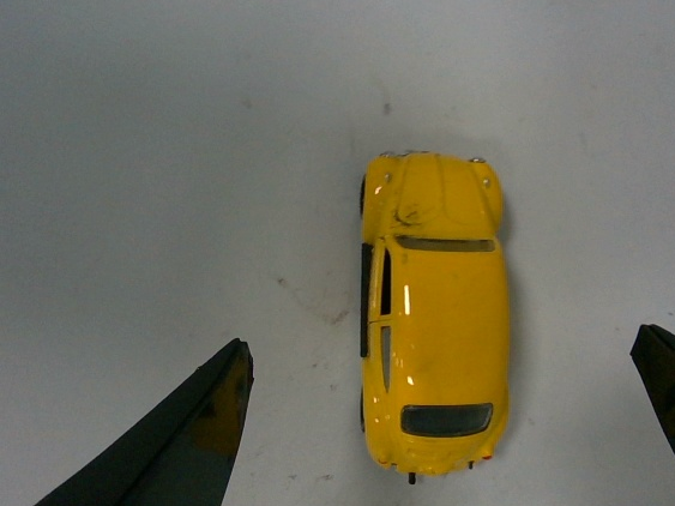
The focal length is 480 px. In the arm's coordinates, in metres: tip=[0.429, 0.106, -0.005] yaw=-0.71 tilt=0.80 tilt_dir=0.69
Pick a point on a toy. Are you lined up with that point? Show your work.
Toy: at (435, 295)
Spot straight below the gripper: (390, 347)
Gap right in the image ≈ 0.012 m
Gap up in the image ≈ 0.015 m
Image right, in the arm's axes = (cos(yaw), sin(yaw)) = (cos(-0.71), sin(-0.71)) = (0.758, -0.652)
Image up, in the arm's axes = (-sin(yaw), cos(yaw)) = (0.652, 0.758)
Move = gap right × image right + gap up × image up = 0.012 × (0.758, -0.652) + 0.015 × (0.652, 0.758) = (0.019, 0.004) m
New position = tip + move = (0.429, 0.106) + (0.019, 0.004) = (0.448, 0.110) m
Distance to move = √(0.019² + 0.004²) = 0.019 m
Lined up (within 0.02 m)? 0.019 < 0.02, so yes
